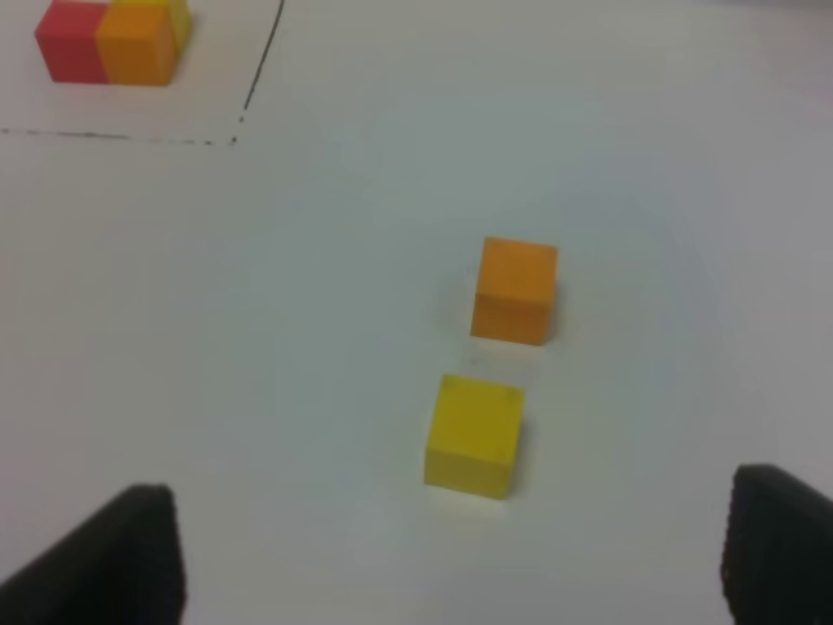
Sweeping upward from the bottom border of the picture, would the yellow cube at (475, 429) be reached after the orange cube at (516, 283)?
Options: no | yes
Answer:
no
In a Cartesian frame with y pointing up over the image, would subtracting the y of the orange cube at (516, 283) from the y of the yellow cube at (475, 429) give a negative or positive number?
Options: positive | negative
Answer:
negative
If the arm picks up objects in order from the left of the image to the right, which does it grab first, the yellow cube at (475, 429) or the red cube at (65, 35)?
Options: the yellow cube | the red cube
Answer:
the red cube
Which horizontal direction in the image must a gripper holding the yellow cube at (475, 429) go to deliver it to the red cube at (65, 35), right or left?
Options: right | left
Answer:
left
